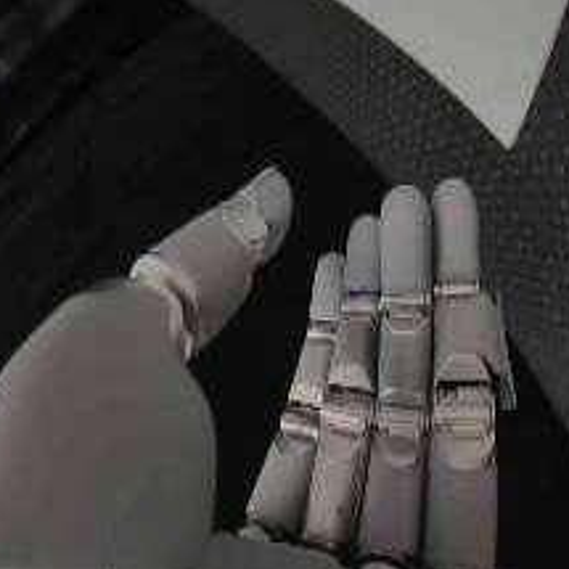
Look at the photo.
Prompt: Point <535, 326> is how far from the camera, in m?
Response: Estimated at 0.264 m.

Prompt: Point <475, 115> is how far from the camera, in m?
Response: Estimated at 0.228 m.

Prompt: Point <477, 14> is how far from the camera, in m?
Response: Estimated at 0.179 m.

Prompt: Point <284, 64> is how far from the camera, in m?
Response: Estimated at 0.458 m.

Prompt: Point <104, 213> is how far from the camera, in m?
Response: Estimated at 1.141 m.

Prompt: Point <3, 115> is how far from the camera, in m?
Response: Estimated at 1.274 m.

